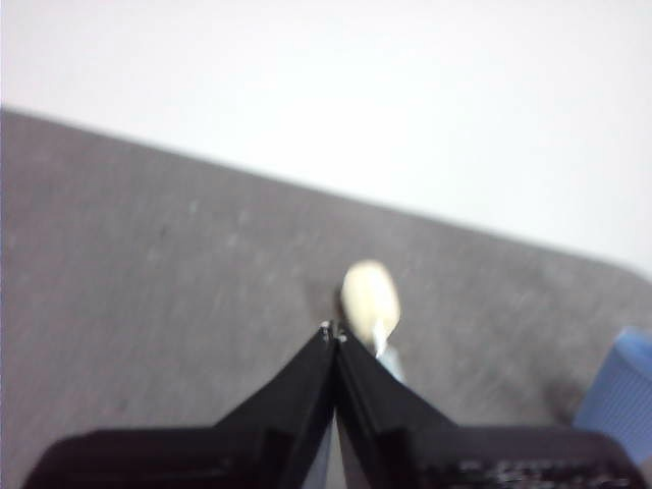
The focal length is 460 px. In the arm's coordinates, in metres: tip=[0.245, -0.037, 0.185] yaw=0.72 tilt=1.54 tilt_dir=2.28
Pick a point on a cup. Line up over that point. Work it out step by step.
Cup: pixel (623, 391)
Going straight down, the gripper lands: below the picture
Gap right in the picture ≈ 0.296 m
Gap up in the picture ≈ 0.205 m
Picture right, in the arm's axes = (cos(yaw), sin(yaw)) = (cos(0.72), sin(0.72)) = (0.752, 0.659)
Picture up, in the arm's axes = (-sin(yaw), cos(yaw)) = (-0.659, 0.752)
Move = gap right * picture right + gap up * picture up = 0.296 * (0.752, 0.659) + 0.205 * (-0.659, 0.752) = (0.087, 0.349) m
Goal = tip + move = (0.245, -0.037) + (0.087, 0.349) = (0.332, 0.312) m
Distance to move = sqrt(0.087^2 + 0.349^2) = 0.360 m
Already lined up (within 0.02 m)? 0.360 >= 0.02, so no
